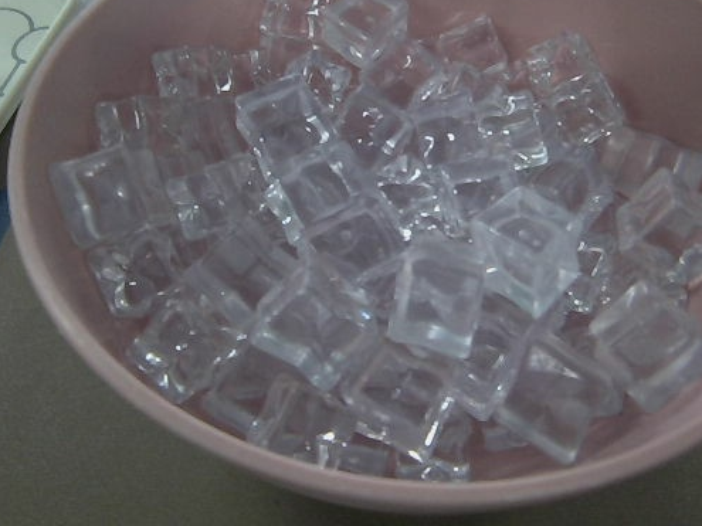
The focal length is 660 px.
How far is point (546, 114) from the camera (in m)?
0.23
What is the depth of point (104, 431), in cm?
20.5
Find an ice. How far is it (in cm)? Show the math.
Position in the image: (654, 349)
Edge pixels: (615, 301), (686, 385)
Size in pixels = sqrt((686 - 615)^2 + (385 - 301)^2) = 110 px
Actual size: about 2.9 cm
Distance = focal length * actual size / size in pixels = 660 * 2.9 / 110 = 17.4 cm
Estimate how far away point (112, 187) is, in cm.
17.1
